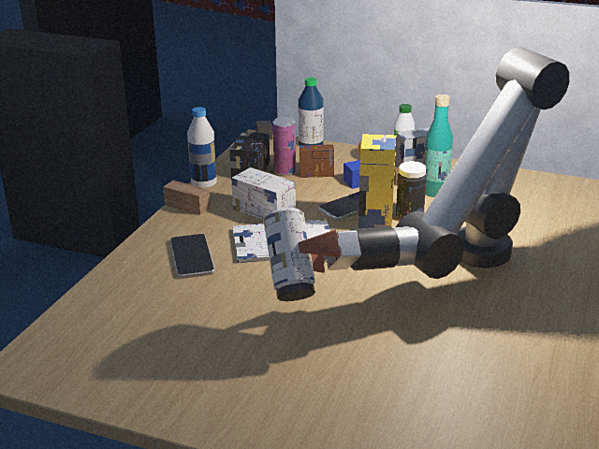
[INFO] the box near (261, 193) distance from lens: 1.86 metres
[INFO] sensor-to-point at (287, 202) distance: 1.88 metres
[INFO] straight-line distance the point at (542, 166) to the bottle near (311, 114): 0.65 metres
[INFO] farther target (the point at (430, 262), the bottle near (311, 114)): The bottle near (311, 114)
[INFO] camera-to-jar near (288, 255) distance: 1.48 metres
[INFO] d(the point at (287, 202), the box near (261, 193)): 0.06 metres
